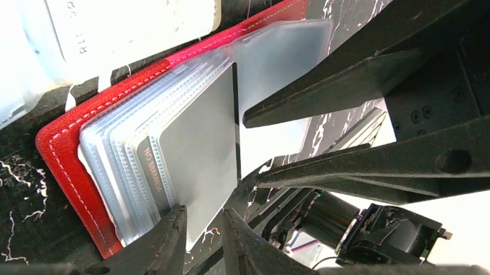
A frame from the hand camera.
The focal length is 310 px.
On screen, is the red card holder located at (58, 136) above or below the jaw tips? The red card holder located at (58, 136) appears above the jaw tips in the image.
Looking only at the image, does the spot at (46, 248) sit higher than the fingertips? No.
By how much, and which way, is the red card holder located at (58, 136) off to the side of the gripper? I'd say 0.044 m left.
